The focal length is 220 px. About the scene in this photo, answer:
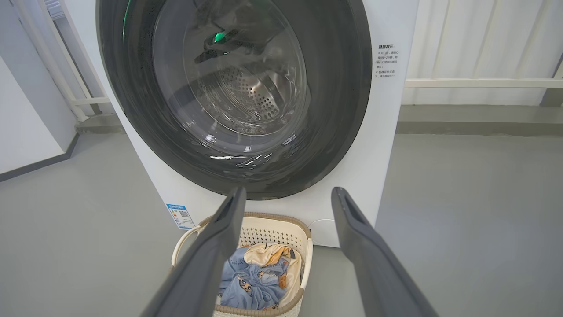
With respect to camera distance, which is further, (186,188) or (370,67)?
(186,188)

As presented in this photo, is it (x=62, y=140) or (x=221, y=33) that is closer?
(x=221, y=33)

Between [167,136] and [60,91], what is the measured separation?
1557mm

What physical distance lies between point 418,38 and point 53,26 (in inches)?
77.62

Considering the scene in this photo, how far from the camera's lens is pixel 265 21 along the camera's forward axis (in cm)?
33.5

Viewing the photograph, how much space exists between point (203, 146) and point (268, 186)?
0.529ft

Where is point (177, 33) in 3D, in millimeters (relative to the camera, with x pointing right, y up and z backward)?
(-184, 221, -377)

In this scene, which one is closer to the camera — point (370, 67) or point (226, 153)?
point (370, 67)

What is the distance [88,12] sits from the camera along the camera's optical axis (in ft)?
1.123

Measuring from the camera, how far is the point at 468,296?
0.459 metres

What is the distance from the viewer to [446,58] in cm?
101.7

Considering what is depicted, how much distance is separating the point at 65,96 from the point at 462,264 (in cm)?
218.7

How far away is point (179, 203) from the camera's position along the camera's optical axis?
1.962 feet

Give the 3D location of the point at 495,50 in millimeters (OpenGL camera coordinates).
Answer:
(980, 498, -958)

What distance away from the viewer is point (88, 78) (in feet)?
4.393

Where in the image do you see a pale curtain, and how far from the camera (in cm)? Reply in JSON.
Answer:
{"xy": [480, 41], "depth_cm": 95.1}

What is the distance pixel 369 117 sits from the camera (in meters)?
0.368

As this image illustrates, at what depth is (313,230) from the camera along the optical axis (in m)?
0.549
